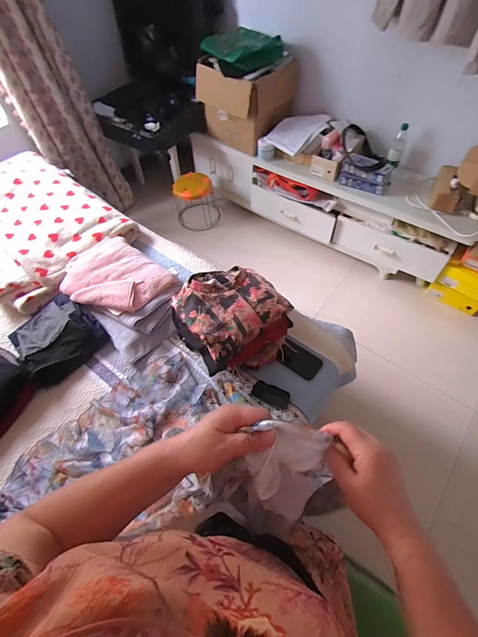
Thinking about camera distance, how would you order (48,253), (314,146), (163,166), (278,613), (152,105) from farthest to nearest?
(163,166), (152,105), (314,146), (48,253), (278,613)

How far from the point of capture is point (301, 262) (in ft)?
6.202

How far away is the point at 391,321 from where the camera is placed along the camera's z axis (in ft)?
5.475

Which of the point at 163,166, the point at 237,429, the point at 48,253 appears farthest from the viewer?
the point at 163,166

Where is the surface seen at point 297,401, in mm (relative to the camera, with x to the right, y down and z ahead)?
(170, 238, 878)

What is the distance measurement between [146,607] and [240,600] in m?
0.073

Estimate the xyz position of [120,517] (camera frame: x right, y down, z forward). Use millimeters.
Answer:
(-128, 214, 330)

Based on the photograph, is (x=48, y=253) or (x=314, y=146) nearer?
(x=48, y=253)

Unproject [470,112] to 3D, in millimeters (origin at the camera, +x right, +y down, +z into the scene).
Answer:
(926, -824, 1223)

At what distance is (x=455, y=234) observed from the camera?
136.1cm

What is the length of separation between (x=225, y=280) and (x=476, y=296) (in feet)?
4.281

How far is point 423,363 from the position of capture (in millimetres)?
1592

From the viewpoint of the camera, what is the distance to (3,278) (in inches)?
43.76

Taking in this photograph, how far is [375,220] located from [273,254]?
0.618m

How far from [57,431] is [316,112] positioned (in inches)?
72.20

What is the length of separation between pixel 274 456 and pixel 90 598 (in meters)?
0.184

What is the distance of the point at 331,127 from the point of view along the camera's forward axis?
5.026 ft

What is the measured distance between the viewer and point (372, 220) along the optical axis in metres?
1.556

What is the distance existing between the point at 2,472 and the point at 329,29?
248.0cm

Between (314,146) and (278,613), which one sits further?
(314,146)

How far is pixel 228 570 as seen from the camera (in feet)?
0.780

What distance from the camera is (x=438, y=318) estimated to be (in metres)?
1.601
